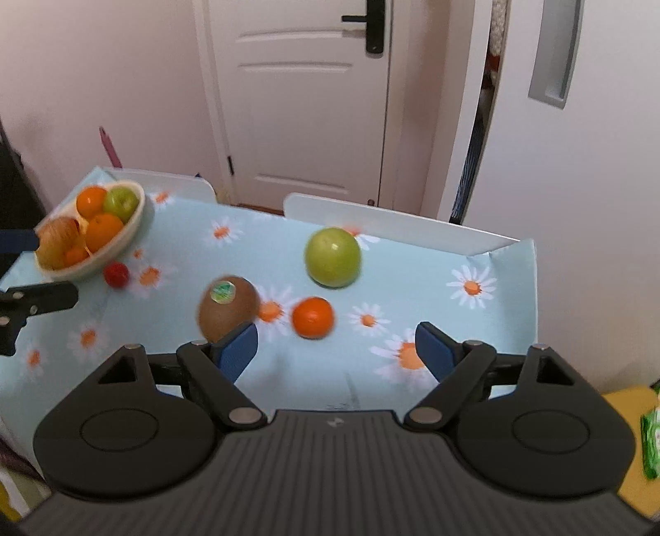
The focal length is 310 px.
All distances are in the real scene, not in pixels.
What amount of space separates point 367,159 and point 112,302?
112.1 cm

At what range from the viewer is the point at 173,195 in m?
0.402

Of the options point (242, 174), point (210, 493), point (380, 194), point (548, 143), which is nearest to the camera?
point (210, 493)

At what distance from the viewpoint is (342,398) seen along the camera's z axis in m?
0.218

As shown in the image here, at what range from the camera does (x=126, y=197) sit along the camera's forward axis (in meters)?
0.343

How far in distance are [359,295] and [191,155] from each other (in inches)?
50.23

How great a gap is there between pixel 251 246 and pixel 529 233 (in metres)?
0.352

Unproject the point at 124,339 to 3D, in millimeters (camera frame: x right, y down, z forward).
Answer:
(-208, 83, 245)

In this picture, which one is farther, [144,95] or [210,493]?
[144,95]

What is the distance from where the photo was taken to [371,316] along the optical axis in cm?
27.2

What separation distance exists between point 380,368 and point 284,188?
4.404 ft

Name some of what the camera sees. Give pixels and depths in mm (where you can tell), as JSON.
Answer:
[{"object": "small orange", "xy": [312, 318], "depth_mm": 240}, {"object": "sticker", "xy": [222, 292], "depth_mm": 244}, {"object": "green packet", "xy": [650, 437]}, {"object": "green apple", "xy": [332, 258], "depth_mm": 267}, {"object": "cream bowl", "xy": [138, 215], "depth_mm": 333}, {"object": "white door", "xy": [305, 103], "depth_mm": 1125}]

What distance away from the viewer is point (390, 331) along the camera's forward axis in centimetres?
26.1

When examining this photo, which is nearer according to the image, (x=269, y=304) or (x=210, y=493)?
(x=210, y=493)

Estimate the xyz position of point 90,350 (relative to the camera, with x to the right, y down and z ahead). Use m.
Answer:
(-0.251, 0.098, 0.230)

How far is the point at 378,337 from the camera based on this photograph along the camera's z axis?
0.842 ft

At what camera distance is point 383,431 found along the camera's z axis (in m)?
0.053

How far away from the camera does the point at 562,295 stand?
397 mm
